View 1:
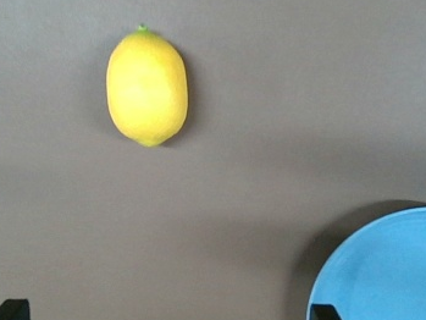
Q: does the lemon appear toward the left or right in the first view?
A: left
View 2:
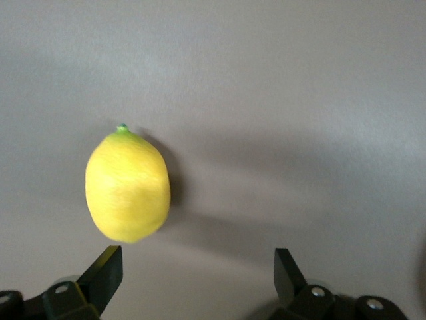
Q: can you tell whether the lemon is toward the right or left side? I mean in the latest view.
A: left
